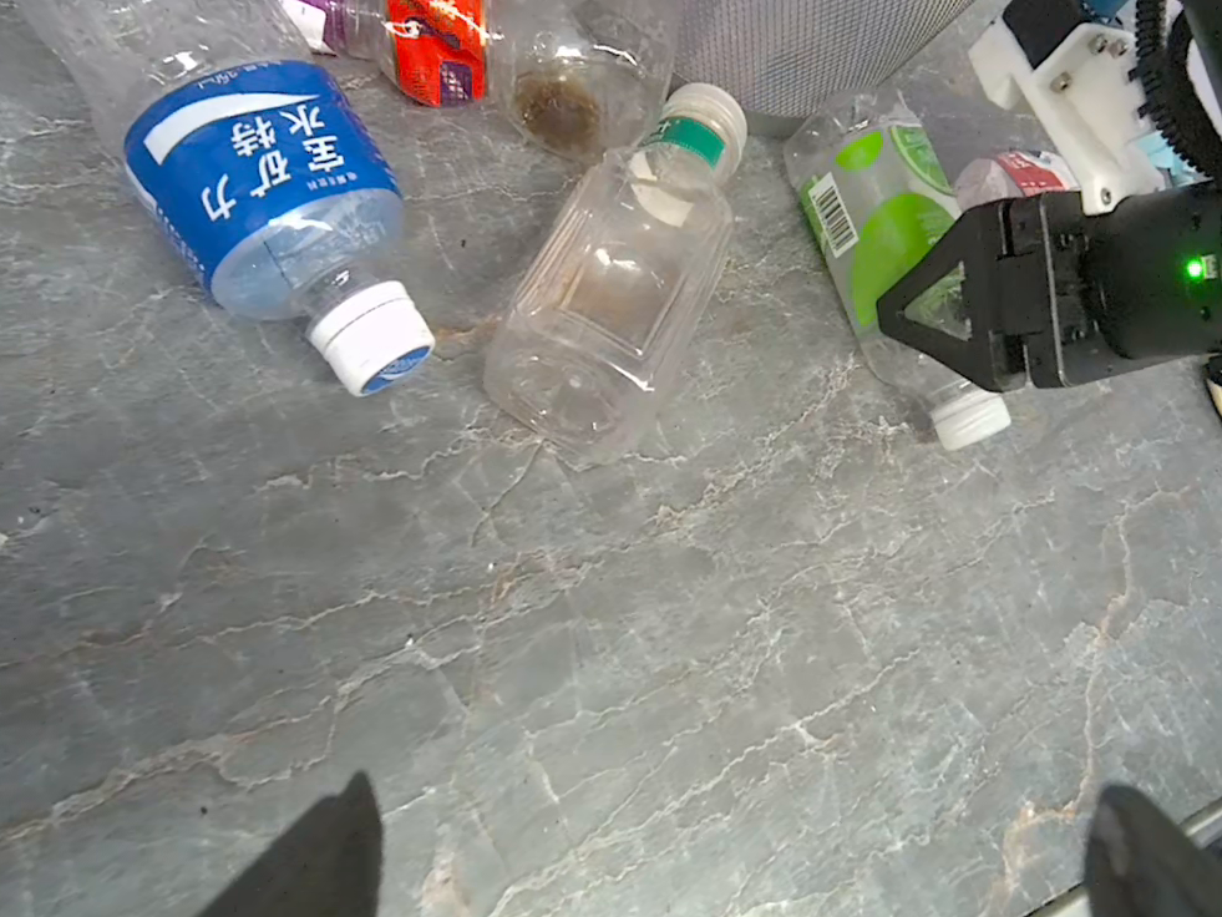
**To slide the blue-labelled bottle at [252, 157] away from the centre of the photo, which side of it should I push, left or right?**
Right.

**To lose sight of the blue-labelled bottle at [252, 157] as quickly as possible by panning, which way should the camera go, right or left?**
Right.

